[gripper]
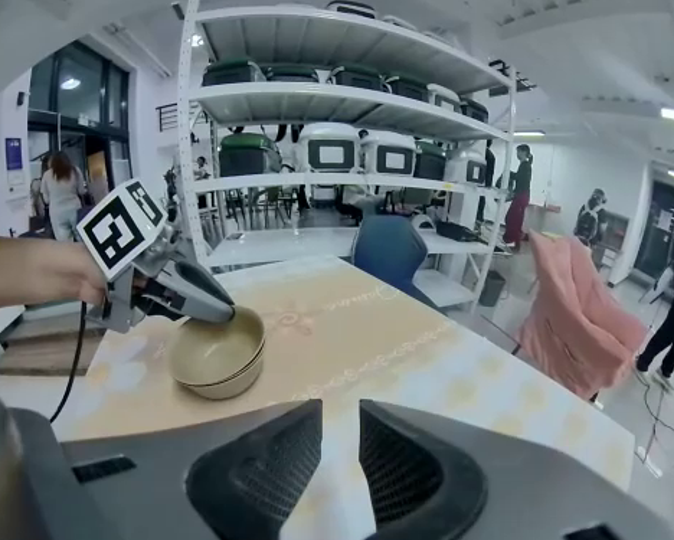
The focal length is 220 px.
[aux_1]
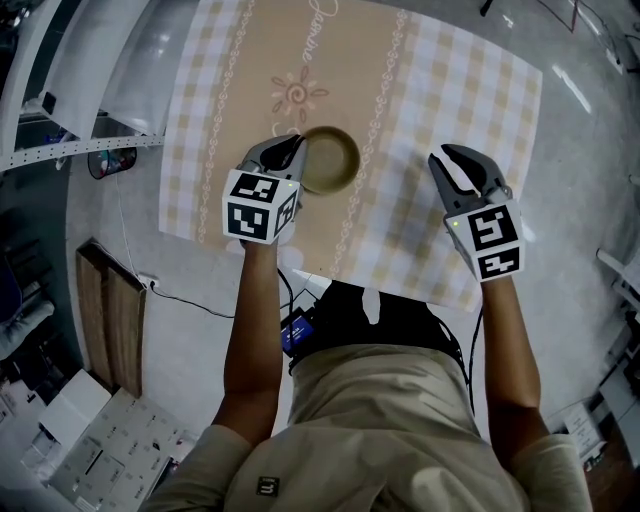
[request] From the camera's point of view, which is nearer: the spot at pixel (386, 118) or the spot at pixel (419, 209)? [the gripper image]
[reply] The spot at pixel (386, 118).
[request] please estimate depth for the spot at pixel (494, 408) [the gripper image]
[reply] 18.8 centimetres.
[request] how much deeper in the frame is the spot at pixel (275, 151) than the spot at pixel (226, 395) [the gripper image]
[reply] 93.9 centimetres.
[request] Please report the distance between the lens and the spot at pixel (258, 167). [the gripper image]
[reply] 108.0 centimetres.
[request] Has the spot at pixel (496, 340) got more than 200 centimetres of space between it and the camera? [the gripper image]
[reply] No.
